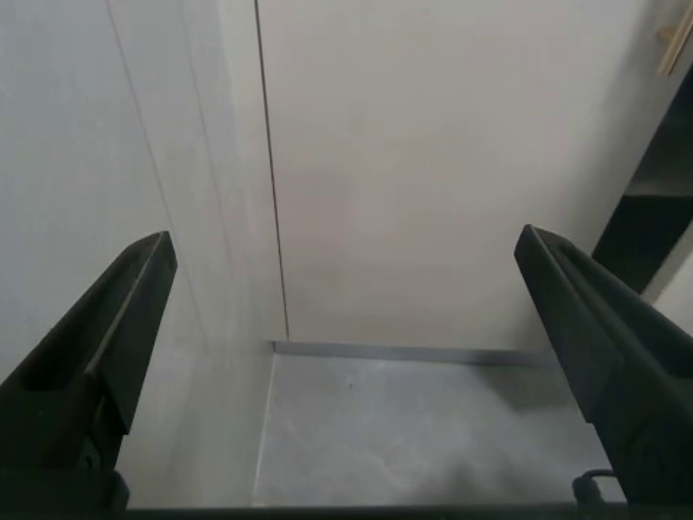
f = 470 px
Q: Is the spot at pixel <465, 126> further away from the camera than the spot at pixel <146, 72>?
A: Yes
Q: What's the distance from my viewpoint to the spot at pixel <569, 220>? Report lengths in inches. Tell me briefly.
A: Approximately 22.5 inches.
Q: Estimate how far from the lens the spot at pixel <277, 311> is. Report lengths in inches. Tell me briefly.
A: It's about 26.8 inches away.
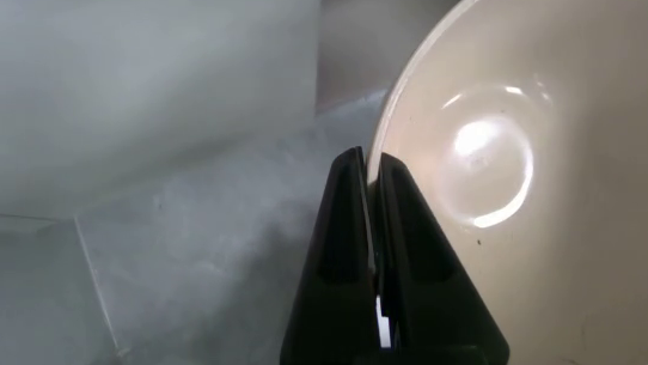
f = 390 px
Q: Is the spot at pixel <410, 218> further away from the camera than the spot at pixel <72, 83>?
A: No
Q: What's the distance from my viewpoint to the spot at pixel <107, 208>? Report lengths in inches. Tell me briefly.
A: Approximately 25.9 inches.
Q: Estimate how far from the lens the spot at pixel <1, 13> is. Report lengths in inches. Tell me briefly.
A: It's about 7.7 inches away.
